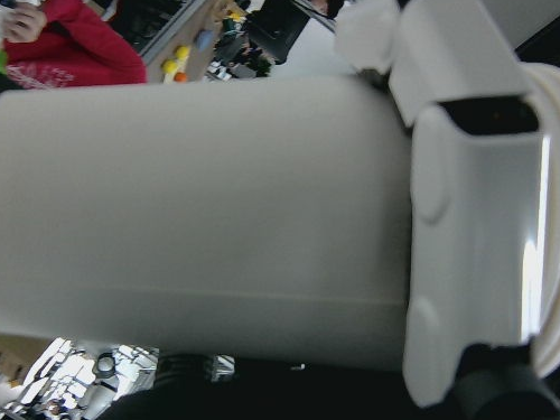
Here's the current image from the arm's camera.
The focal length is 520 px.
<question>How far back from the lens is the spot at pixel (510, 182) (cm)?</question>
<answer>7.5 cm</answer>
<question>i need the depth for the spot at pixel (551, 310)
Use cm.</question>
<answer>10.2 cm</answer>
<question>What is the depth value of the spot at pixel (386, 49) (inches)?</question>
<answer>3.9 in</answer>
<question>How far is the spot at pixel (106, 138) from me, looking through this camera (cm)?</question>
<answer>10.9 cm</answer>
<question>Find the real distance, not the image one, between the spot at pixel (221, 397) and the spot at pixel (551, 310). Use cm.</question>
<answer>6.9 cm</answer>
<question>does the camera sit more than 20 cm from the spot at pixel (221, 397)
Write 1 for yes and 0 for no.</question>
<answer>0</answer>
